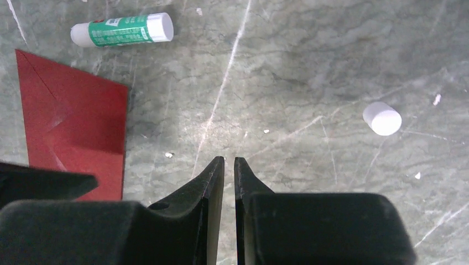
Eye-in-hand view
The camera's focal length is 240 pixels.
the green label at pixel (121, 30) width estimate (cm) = 1.8
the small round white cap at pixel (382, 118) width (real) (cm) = 2.7
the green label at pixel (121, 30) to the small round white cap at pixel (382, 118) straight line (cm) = 19.8
